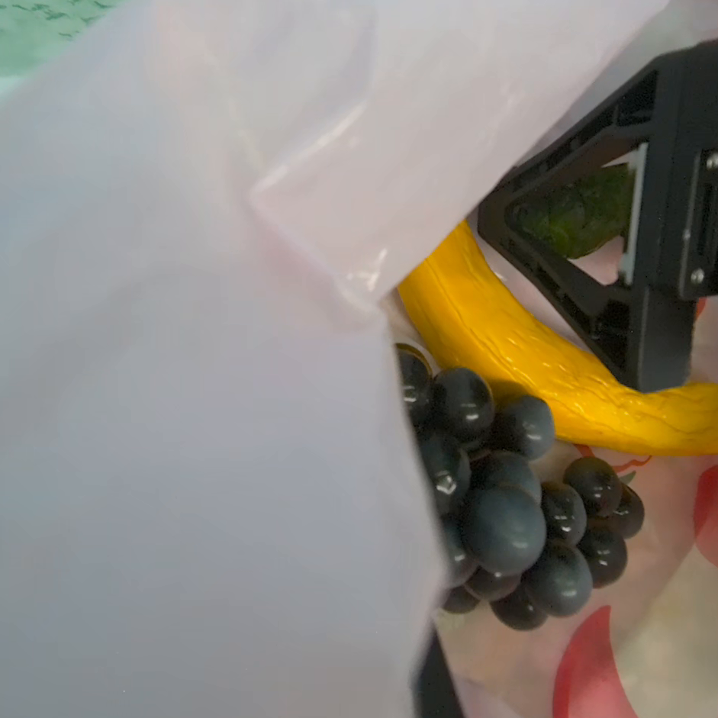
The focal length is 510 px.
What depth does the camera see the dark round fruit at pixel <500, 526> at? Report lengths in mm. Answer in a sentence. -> Seen from the camera, the dark round fruit at pixel <500, 526> lies at a depth of 130 mm.
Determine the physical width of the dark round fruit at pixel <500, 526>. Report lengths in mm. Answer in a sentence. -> A grasp on the dark round fruit at pixel <500, 526> requires a jaw opening of about 22 mm.
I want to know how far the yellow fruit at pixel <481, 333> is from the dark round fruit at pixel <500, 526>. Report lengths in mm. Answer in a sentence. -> A straight line from the yellow fruit at pixel <481, 333> to the dark round fruit at pixel <500, 526> would be 55 mm long.
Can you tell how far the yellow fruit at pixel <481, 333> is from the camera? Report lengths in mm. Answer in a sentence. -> The camera is separated from the yellow fruit at pixel <481, 333> by 164 mm.
